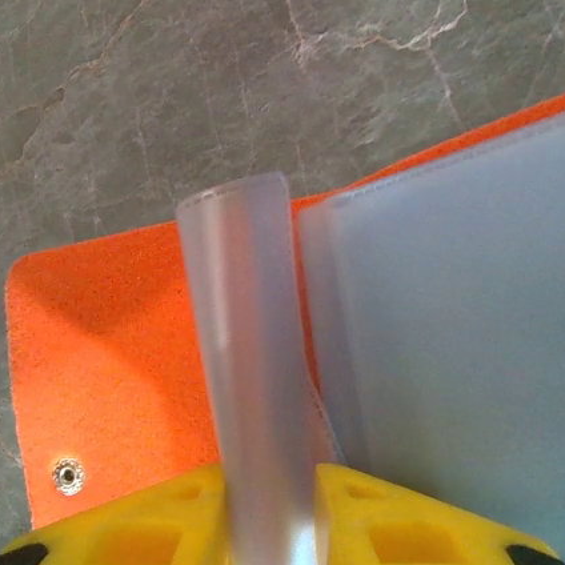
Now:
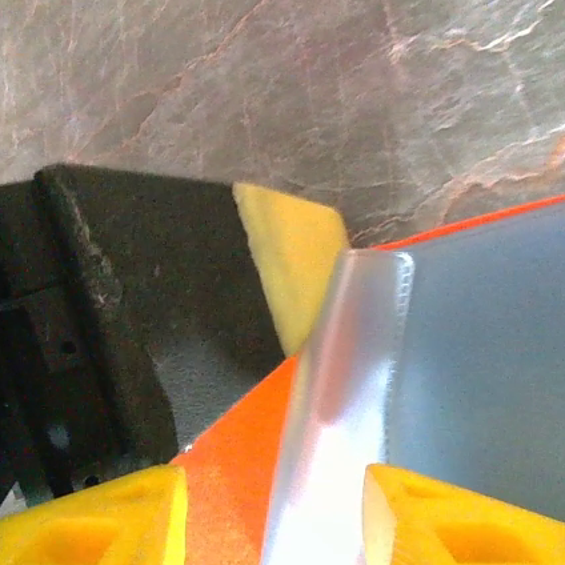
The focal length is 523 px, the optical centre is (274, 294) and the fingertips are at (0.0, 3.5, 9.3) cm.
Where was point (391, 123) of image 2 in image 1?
[303, 138]
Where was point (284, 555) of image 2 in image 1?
out of view
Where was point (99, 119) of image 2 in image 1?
out of view
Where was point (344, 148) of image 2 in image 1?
[252, 170]
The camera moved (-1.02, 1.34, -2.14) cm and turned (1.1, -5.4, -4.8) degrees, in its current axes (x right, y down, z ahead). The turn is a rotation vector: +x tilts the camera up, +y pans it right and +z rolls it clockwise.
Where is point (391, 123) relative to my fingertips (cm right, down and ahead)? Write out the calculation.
In image 1: (303, 138)
Lens distortion: small
Without the rotation = (303, 138) rotated by (-1.1, 5.4, 4.8) degrees = (365, 152)
Parallax in y = 152 - 123 = 29 px
Pixels from centre = 152 - 294 = -142 px
Depth = (focal length * move down - pixels from centre * move ahead) / parallax = (523 * 1.34 - (-142) * (-2.14)) / 29 = (700.82 - 303.88) / 29 = 396.94 / 29 = 13.7 cm
Right of the camera = (x - centre x) * depth / focal length = (391 - 274) * 13.7 / 523 = 3.1 cm
Down from the camera = (y - centre y) * depth / focal length = (123 - 294) * 13.7 / 523 = -4.5 cm
Offset = (right, down, depth) - fingertips = (3.1, -4.5, 13.7) - (0.0, 3.5, 9.3) = (3.1, -8.0, 4.4) cm
Between the fingers? no
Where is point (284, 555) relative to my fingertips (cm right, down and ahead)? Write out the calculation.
In image 1: out of view, so can't triangulate
Estimated depth ≈ 13.2 cm
Right of the camera = (x - centre x) * depth / focal length = (284 - 274) * 13.2 / 523 = 0.3 cm
Down from the camera = (y - centre y) * depth / focal length = (555 - 294) * 13.2 / 523 = 6.6 cm
Offset = (right, down, depth) - fingertips = (0.3, 6.6, 13.2) - (0.0, 3.5, 9.3) = (0.3, 3.1, 3.9) cm
Between the fingers? no
